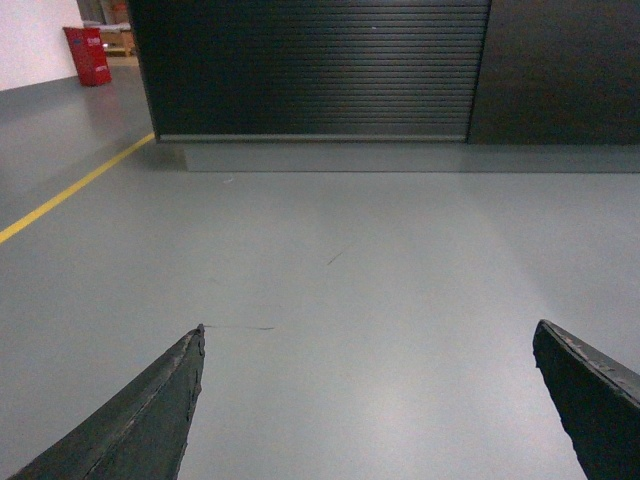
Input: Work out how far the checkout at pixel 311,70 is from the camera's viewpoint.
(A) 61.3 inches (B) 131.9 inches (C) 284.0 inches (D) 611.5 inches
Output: (A)
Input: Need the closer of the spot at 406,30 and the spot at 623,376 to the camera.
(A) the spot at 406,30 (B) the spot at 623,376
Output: (B)
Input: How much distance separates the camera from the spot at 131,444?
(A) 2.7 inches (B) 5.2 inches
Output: (A)
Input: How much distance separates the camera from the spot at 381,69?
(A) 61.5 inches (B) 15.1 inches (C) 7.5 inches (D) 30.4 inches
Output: (A)
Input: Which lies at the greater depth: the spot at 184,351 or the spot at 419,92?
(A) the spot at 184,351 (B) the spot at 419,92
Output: (B)
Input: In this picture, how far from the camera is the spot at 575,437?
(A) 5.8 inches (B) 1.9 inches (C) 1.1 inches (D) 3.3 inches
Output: (D)
